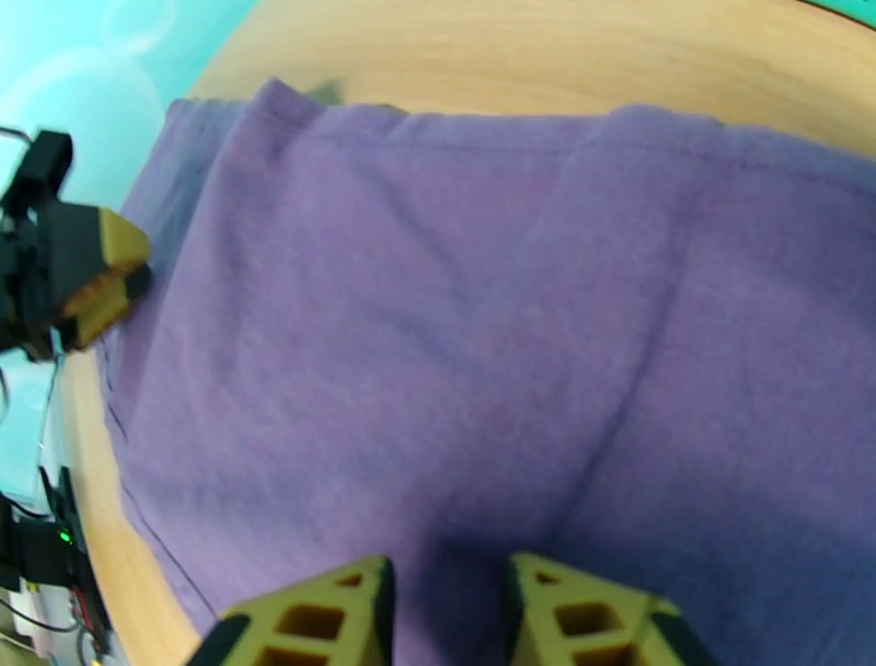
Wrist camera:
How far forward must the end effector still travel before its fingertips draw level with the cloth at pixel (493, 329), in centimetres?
~4.1 centimetres
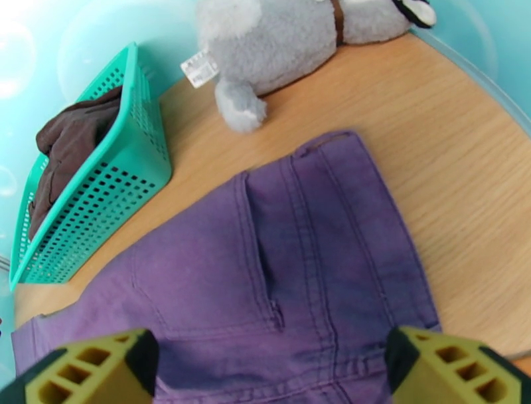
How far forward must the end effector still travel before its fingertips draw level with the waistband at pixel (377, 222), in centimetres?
~8.8 centimetres
